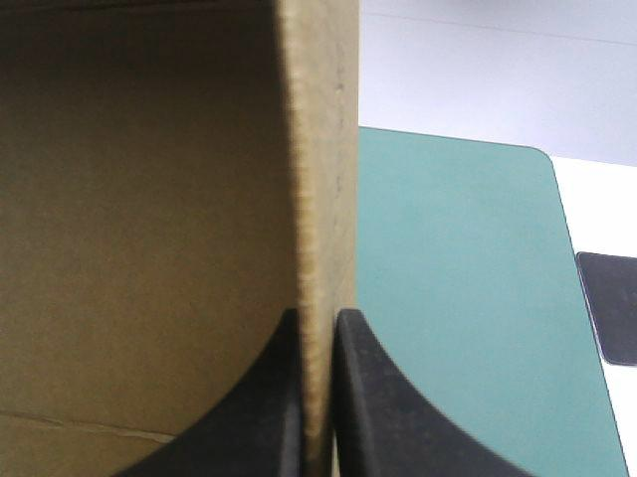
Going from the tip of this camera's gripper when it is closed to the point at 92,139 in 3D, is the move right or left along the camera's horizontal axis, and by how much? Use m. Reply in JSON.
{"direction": "left", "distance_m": 0.089}

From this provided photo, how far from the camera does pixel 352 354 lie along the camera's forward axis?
0.094m

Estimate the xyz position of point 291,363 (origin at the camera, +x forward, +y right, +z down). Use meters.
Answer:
(0.091, -0.005, 0.027)

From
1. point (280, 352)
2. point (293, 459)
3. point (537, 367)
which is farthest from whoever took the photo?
point (537, 367)

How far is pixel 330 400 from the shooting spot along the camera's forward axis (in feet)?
0.334

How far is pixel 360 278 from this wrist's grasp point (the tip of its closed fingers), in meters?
0.473

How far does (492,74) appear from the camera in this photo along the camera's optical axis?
85.2cm

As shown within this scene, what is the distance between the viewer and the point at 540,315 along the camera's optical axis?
1.894ft

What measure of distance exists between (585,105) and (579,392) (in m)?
0.513

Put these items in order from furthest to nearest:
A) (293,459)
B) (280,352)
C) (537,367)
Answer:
(537,367)
(280,352)
(293,459)

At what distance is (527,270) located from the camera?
612 millimetres

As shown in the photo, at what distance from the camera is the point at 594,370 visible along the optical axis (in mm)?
544

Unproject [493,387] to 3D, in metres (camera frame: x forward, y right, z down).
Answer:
(0.526, 0.186, 0.182)

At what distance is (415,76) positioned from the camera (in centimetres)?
82.8

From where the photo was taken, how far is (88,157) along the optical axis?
19.2 cm

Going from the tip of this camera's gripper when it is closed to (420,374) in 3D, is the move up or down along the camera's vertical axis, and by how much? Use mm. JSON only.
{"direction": "down", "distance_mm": 138}

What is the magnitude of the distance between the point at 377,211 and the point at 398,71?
30.3 cm

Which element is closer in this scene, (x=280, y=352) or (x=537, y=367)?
(x=280, y=352)

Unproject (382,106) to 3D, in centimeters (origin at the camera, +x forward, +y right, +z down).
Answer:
(78.0, 10.3, -17.3)

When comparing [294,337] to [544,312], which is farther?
[544,312]

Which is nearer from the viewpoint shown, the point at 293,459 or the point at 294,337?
the point at 293,459

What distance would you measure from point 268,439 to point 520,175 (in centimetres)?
70.4

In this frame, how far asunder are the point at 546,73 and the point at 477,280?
0.470 meters

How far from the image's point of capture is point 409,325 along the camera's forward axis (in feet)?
1.838

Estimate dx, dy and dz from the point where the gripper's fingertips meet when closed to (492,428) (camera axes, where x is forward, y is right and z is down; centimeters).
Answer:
(37.9, 17.5, 18.4)

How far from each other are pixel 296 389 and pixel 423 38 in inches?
35.30

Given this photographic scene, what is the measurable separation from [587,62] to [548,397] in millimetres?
635
